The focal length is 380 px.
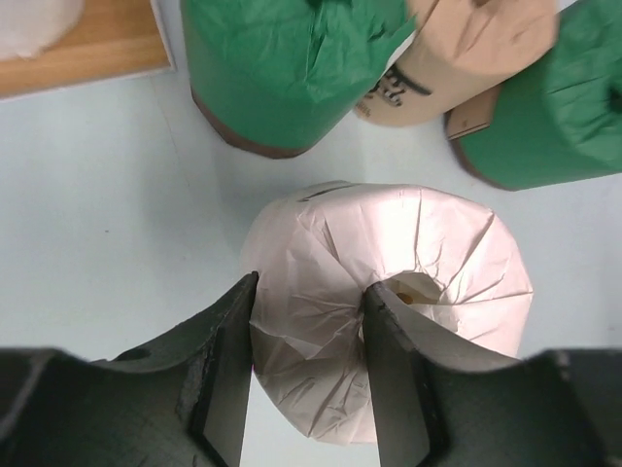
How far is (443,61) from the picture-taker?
0.20 meters

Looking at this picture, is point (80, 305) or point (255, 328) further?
point (80, 305)

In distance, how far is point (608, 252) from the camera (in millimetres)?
373

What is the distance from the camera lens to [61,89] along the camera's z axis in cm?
25.2

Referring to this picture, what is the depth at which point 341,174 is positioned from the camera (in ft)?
0.99

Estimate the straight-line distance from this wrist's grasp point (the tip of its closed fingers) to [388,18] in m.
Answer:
0.13

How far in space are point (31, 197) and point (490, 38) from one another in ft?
0.97

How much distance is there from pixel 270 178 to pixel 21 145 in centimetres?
16.4

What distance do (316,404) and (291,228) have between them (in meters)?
0.06

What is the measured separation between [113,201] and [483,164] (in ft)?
0.92

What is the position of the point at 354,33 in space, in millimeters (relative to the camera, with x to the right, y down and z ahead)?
(18, -90, 168)

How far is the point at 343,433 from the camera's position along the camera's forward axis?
5.10 inches

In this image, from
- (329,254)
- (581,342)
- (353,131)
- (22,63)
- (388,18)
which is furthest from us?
(581,342)

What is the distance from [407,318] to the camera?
98 mm

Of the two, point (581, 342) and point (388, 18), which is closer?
point (388, 18)

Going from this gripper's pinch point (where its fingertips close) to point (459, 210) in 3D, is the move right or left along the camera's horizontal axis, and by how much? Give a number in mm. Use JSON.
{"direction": "right", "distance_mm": 51}

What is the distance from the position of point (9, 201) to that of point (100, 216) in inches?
2.13

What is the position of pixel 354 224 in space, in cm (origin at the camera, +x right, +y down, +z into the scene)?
(1.3, -0.4, 12.2)

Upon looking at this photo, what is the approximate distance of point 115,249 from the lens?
259 millimetres

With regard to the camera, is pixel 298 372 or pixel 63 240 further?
pixel 63 240

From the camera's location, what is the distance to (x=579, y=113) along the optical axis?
224mm

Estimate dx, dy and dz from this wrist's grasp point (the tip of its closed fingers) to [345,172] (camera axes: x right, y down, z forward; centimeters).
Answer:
(2.7, -6.8, 15.4)

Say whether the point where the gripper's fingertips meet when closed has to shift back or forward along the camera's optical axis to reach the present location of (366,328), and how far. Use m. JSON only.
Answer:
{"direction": "back", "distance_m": 0.021}

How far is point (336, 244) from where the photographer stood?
0.12 m

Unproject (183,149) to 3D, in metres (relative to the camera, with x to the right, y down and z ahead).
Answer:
(-0.094, -0.063, 0.272)

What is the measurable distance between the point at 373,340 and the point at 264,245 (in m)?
0.05

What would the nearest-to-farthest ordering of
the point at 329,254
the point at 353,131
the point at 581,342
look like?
the point at 329,254, the point at 353,131, the point at 581,342
